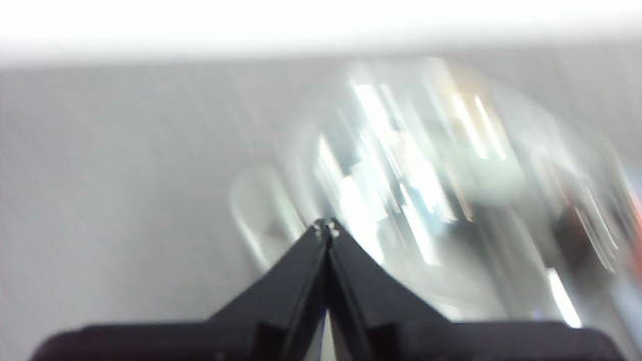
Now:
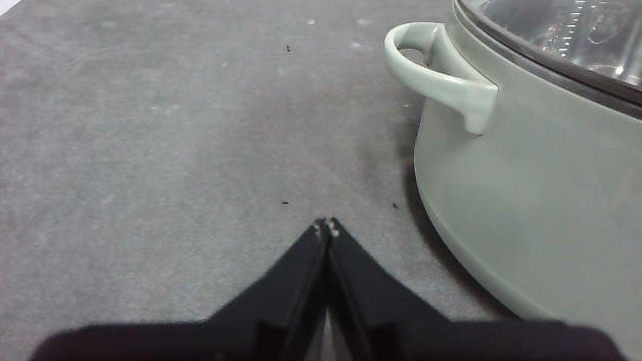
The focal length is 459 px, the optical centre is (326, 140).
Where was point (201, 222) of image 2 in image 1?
hidden
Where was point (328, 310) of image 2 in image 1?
on the gripper
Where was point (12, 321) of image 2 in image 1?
out of view
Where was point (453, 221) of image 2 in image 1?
hidden
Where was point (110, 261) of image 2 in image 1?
out of view
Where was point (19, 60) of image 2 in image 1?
out of view
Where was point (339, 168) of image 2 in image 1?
[221, 261]
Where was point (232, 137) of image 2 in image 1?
[128, 241]
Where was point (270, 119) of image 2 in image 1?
[161, 216]
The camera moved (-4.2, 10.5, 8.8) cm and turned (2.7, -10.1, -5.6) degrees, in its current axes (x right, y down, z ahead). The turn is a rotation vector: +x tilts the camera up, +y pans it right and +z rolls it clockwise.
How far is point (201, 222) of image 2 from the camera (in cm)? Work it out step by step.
In image 1: hidden, so can't triangulate
Depth by eye ≈ 29.4 cm
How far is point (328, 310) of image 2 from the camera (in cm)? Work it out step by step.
In image 1: it moves with the camera, so can't triangulate
Depth by eye ≈ 12.0 cm
